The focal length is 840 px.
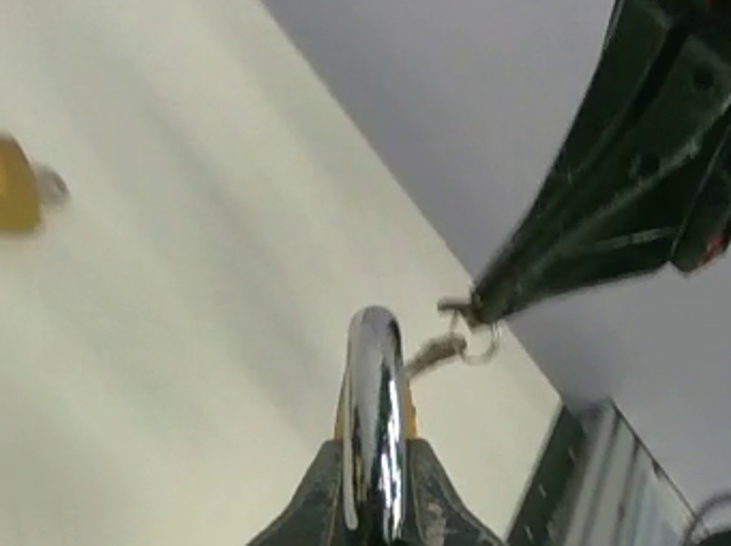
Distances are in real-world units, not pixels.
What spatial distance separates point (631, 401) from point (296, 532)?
68.9 centimetres

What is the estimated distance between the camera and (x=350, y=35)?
0.724m

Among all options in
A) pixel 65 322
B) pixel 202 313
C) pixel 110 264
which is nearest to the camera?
pixel 65 322

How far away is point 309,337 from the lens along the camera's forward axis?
47.8 centimetres

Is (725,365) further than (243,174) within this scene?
Yes

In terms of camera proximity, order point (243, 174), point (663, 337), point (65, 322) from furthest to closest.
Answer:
point (663, 337), point (243, 174), point (65, 322)

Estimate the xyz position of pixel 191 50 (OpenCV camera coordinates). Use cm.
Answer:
(-11.1, -14.2, 55.4)

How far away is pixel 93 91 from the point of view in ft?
1.506

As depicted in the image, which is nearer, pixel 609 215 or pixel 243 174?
pixel 609 215

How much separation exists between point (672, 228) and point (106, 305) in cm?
24.4

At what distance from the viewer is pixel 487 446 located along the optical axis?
553 millimetres

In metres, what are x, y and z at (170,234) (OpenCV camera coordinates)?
(-0.101, -0.019, 0.439)

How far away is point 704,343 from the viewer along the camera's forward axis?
2.271 feet

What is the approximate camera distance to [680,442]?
0.728 meters

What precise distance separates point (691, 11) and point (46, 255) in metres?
0.275

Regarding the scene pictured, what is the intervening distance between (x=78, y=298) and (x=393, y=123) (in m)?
0.416

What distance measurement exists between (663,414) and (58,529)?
56.8 cm

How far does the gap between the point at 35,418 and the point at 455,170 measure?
18.73 inches

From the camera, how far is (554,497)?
0.613m

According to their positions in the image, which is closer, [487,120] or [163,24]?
[163,24]

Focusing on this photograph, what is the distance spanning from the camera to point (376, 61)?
72.3cm

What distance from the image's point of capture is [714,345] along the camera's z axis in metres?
0.690

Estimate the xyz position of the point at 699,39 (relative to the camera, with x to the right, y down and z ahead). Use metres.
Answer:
(0.104, -0.072, 0.263)
